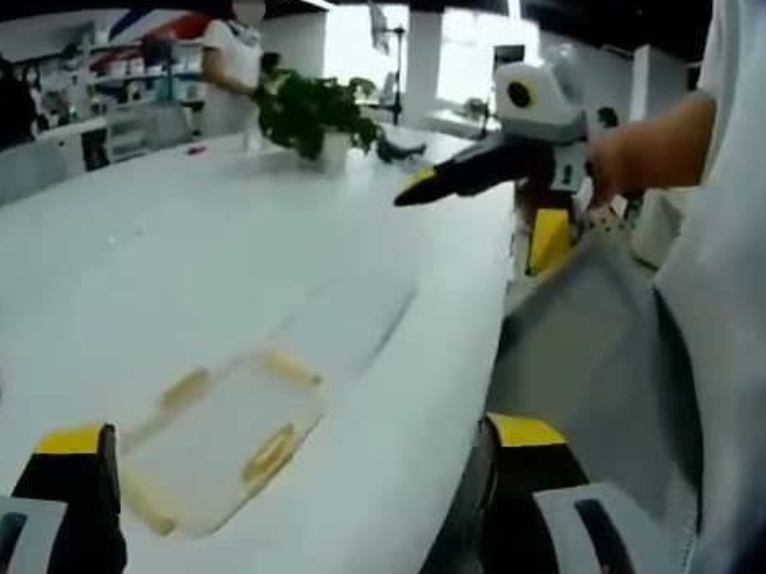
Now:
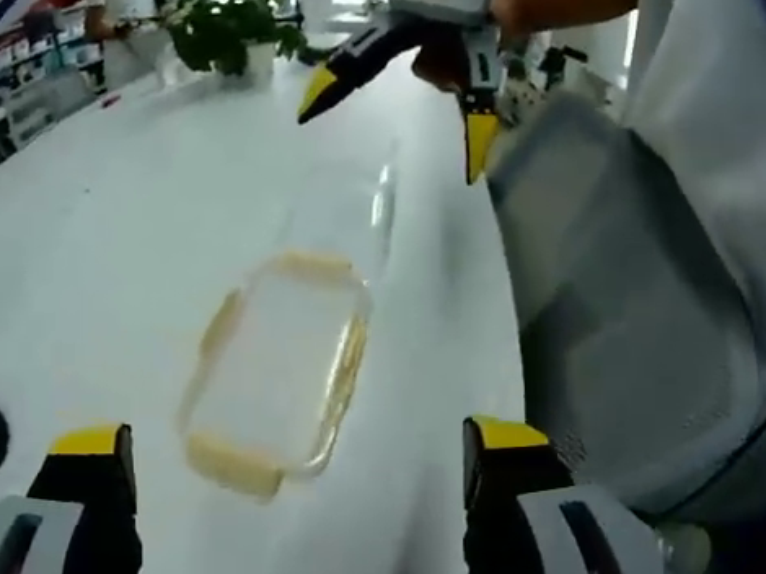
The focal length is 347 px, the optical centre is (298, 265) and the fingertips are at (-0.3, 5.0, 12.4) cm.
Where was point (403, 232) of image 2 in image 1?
[394, 353]
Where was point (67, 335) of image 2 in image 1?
[75, 346]
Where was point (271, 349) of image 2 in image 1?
[215, 426]
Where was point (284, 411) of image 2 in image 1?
[201, 478]
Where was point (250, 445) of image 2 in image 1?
[163, 492]
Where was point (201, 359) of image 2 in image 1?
[158, 411]
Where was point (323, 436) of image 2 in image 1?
[221, 509]
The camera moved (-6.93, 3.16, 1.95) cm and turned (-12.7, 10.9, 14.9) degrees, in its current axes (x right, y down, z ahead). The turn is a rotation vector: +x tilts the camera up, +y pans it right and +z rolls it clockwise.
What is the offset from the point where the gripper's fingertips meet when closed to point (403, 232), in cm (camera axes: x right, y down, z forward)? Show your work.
Match in image 1: (394, 353)
Lens distortion: small
Corrected for the turn = (394, 353) rotated by (12.7, -10.9, -14.9) degrees = (333, 256)
Shift in x = 333 − 403 = -70 px
Pixels from centre = 333 − 298 = 35 px
Depth = (focal length × move right − pixels from centre × move ahead) / shift = (347 × (-6.93) − 35 × 1.95) / (-70) = (-2404.71 − 68.25) / (-70) = -2472.96 / (-70) = 35.3 cm
Right of the camera ≈ 11.0 cm
Down from the camera ≈ -3.5 cm
From the fingertips = (right, down, depth) − fingertips = (11.0, -3.5, 35.3) − (-0.3, 5.0, 12.4) = (11.3, -8.5, 22.9) cm
Would closing now pinch that exact spot? no
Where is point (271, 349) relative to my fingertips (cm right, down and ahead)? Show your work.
Match in image 1: (215, 426)
Lens distortion: noticeable, but triangulation still works here
Corrected for the turn = (215, 426) rotated by (12.7, -10.9, -14.9) degrees = (186, 370)
Shift in x = 186 − 271 = -85 px
Pixels from centre = 186 − 298 = -112 px
Depth = (focal length × move right − pixels from centre × move ahead) / shift = (347 × (-6.93) − (-112) × 1.95) / (-85) = (-2404.71 − (-218.4)) / (-85) = -2186.31 / (-85) = 25.7 cm
Right of the camera = (x − centre x) × depth / focal length = (271 − 298) × 25.7 / 347 = -2.0 cm
Down from the camera = (y − centre y) × depth / focal length = (349 − 265) × 25.7 / 347 = 6.2 cm
From the fingertips = (right, down, depth) − fingertips = (-2.0, 6.2, 25.7) − (-0.3, 5.0, 12.4) = (-1.7, 1.2, 13.3) cm
Would closing now pinch that exact spot? no
